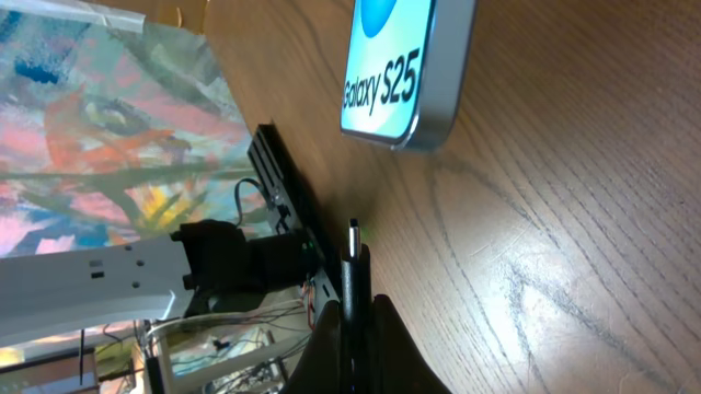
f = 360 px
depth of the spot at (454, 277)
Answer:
roughly 29.4 centimeters
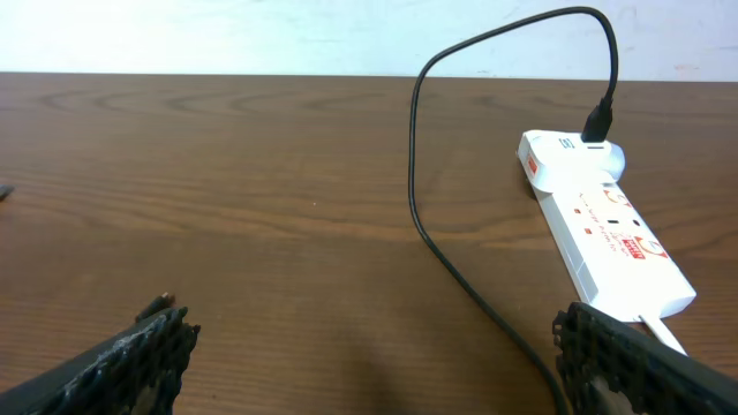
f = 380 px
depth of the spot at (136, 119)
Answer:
roughly 48.0 centimeters
